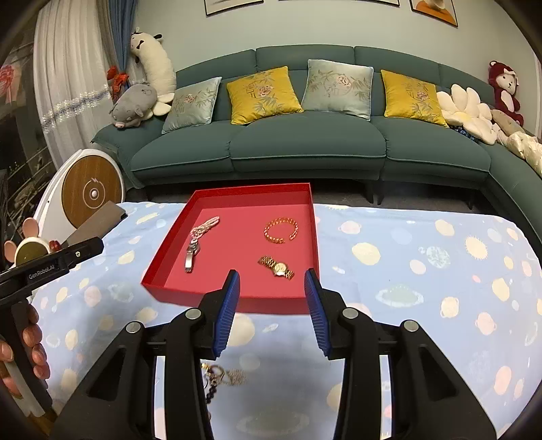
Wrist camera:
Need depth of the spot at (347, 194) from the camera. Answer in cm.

about 109.7 cm

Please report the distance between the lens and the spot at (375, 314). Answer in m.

about 0.222 m

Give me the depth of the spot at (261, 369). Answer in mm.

about 191 mm

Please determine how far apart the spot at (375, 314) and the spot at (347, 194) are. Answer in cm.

about 95.8 cm

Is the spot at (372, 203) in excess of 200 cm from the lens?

no

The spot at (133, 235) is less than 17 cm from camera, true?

no

